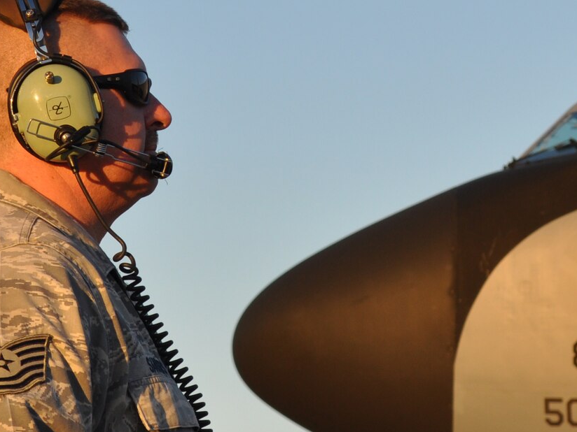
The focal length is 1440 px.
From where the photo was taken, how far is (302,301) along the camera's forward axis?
9.10 m

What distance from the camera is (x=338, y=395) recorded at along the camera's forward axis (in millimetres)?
8937

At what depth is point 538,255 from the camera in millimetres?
8552

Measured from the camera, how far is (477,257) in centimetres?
864

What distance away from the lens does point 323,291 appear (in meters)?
9.02

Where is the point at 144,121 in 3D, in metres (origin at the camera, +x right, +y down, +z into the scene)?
(-0.42, -0.27, 4.19)

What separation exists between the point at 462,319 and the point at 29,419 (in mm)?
5542

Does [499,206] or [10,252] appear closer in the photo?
[10,252]

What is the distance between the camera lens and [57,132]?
152 inches

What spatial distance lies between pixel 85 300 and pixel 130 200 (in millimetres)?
639

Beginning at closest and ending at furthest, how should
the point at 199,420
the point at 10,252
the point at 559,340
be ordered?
the point at 10,252
the point at 199,420
the point at 559,340

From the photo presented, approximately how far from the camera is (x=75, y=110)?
391 centimetres

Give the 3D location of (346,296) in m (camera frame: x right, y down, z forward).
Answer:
(0.36, 0.50, 8.89)

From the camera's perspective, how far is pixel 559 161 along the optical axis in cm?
904

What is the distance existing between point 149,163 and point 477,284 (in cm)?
478

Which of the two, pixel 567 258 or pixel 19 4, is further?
pixel 567 258

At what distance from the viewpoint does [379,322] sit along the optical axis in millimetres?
8747

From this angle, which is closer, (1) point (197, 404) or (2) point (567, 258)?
(1) point (197, 404)

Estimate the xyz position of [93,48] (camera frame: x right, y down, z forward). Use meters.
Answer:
(-0.56, -0.48, 4.14)

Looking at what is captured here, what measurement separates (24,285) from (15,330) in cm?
14

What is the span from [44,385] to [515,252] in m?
5.57

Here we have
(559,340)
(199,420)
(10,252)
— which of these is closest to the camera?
(10,252)

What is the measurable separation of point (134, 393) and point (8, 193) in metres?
0.69
